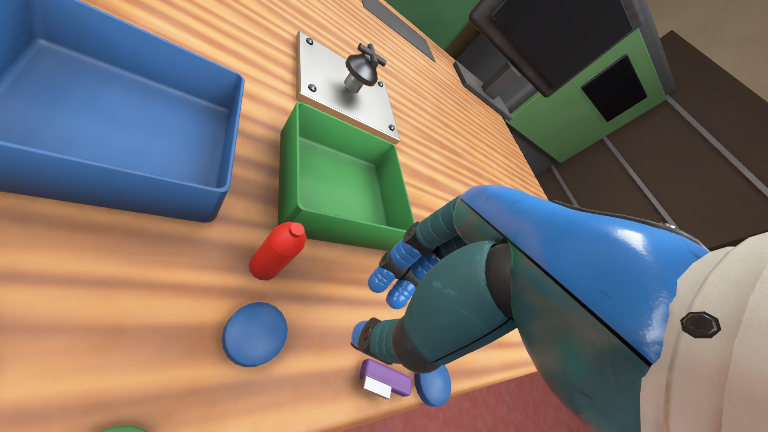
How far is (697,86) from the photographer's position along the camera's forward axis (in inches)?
89.02

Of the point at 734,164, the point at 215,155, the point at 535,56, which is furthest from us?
the point at 734,164

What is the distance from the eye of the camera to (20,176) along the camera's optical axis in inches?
6.09

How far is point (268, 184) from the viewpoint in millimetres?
281

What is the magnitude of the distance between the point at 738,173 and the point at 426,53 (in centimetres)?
268.4

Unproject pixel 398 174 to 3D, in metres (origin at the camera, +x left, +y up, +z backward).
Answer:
(-0.019, 0.053, -0.355)

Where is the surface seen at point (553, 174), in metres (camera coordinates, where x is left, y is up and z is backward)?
(-1.845, 0.452, -3.010)

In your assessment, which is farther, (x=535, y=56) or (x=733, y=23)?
(x=733, y=23)

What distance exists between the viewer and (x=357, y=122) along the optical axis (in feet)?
1.39

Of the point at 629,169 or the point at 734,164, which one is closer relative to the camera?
the point at 734,164

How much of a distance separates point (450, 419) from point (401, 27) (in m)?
1.52

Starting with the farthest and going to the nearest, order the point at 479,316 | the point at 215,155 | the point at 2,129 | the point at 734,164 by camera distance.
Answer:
1. the point at 734,164
2. the point at 215,155
3. the point at 2,129
4. the point at 479,316

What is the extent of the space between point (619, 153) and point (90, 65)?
11.235 feet

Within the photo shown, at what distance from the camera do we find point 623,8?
0.89m

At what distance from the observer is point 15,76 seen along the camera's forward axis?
0.19 meters

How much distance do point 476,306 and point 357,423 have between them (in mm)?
208

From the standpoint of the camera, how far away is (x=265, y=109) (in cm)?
33.1

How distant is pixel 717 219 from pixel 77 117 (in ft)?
10.68

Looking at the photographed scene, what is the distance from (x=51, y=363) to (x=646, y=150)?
11.293ft

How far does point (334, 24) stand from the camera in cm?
57.5

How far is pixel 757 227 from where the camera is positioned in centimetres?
189.4

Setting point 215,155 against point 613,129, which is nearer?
point 215,155

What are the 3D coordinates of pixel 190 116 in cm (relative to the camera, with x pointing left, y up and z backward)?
(18.3, 9.4, -26.1)
